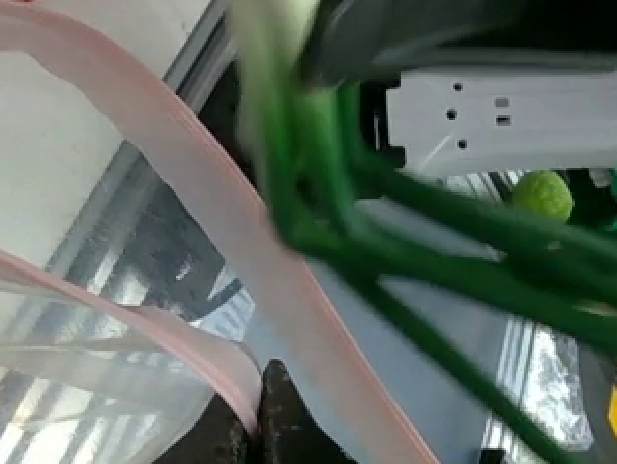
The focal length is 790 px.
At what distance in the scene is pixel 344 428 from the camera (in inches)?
26.67

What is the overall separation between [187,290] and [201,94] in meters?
0.149

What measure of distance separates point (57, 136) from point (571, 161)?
29.7cm

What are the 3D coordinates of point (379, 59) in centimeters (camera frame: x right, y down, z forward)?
(1.0, -2.5, 12.0)

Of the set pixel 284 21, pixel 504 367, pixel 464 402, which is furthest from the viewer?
pixel 504 367

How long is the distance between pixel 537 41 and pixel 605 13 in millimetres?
16

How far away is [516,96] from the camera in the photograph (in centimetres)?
45.5

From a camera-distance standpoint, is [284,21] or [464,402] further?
[464,402]

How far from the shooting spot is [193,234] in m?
0.538

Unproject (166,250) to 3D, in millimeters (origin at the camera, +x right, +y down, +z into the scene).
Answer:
(-93, 12, 516)

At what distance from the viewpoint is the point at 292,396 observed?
0.404 ft

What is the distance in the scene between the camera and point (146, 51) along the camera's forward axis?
543 millimetres

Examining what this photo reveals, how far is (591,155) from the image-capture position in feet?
1.470

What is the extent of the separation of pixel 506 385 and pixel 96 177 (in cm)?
61.0

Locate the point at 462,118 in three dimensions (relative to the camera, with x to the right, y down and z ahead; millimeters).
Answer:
(86, -63, 452)

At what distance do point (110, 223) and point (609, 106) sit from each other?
0.298 metres

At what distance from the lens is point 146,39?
0.545m

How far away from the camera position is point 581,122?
0.446 m

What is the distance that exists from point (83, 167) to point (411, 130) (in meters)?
0.198

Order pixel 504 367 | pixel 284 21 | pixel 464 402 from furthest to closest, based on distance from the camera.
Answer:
pixel 504 367 > pixel 464 402 > pixel 284 21

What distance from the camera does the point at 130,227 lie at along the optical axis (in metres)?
0.500

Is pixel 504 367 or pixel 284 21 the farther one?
pixel 504 367
